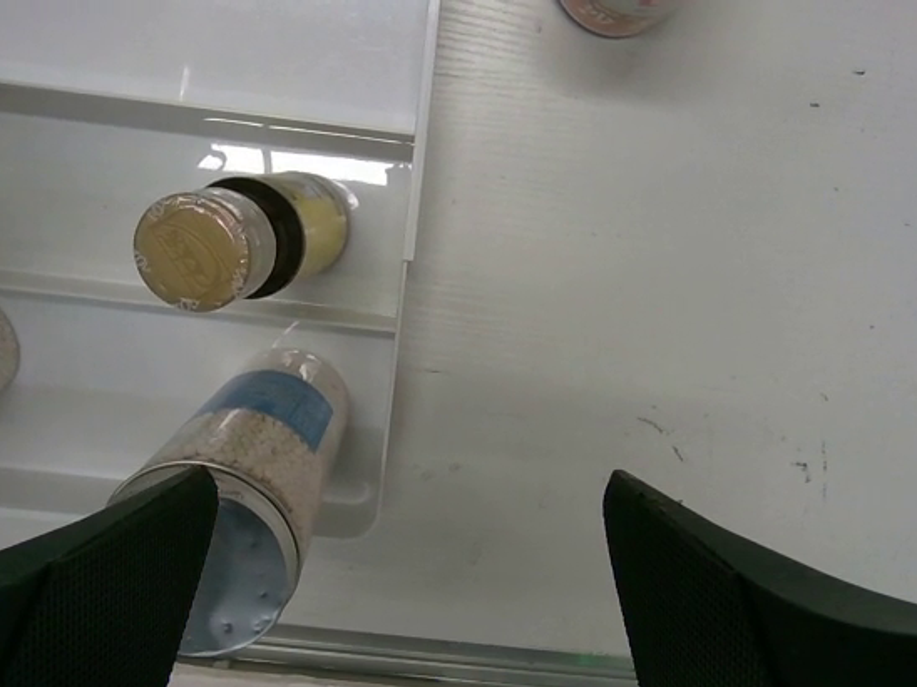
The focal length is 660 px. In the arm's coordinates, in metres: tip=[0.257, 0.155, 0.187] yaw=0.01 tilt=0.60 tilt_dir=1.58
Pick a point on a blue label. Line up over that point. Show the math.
Blue label: at (285, 396)
Where the gripper would land: (424, 342)
Error right in the picture ~ -0.052 m
Error up in the picture ~ -0.008 m
Picture right, in the arm's axes = (cos(yaw), sin(yaw)) = (cos(0.01), sin(0.01)) = (1.000, 0.010)
Picture up, in the arm's axes = (-sin(yaw), cos(yaw)) = (-0.010, 1.000)
Move = error right * picture right + error up * picture up = -0.052 * (1.000, 0.010) + (-0.008) * (-0.010, 1.000) = (-0.052, -0.009) m
Target = tip + move = (0.257, 0.155) + (-0.052, -0.009) = (0.205, 0.146) m
Length of the move = sqrt((-0.052)**2 + (-0.009)**2) = 0.053 m
Lined up before the move (within 0.02 m)? 0.053 >= 0.02, so no
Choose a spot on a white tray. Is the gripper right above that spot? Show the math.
White tray: at (46, 134)
Where the gripper would land: (424, 342)
Error right in the picture ~ -0.165 m
Error up in the picture ~ 0.094 m
Picture right, in the arm's axes = (cos(yaw), sin(yaw)) = (cos(0.01), sin(0.01)) = (1.000, 0.010)
Picture up, in the arm's axes = (-sin(yaw), cos(yaw)) = (-0.010, 1.000)
Move = error right * picture right + error up * picture up = -0.165 * (1.000, 0.010) + 0.094 * (-0.010, 1.000) = (-0.166, 0.092) m
Target = tip + move = (0.257, 0.155) + (-0.166, 0.092) = (0.091, 0.247) m
Length of the move = sqrt((-0.166)**2 + 0.092**2) = 0.190 m
Lined up (within 0.02 m)? 0.190 >= 0.02, so no
